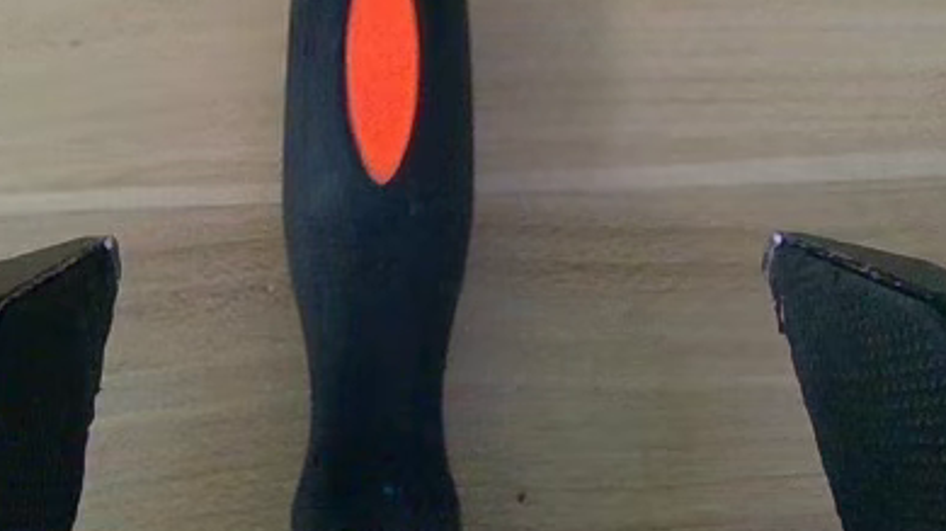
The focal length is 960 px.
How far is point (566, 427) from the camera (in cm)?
12.4
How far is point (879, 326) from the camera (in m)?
0.082
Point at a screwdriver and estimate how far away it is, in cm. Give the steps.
Position in the image: (374, 149)
Edge pixels: (301, 321), (452, 321)
Size in the image = 452 - 301 = 151 px
Actual size ~ 1.8 cm
Distance = focal length * actual size / size in the image = 960 * 1.8 / 151 = 11.4 cm
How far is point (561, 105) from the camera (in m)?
0.143
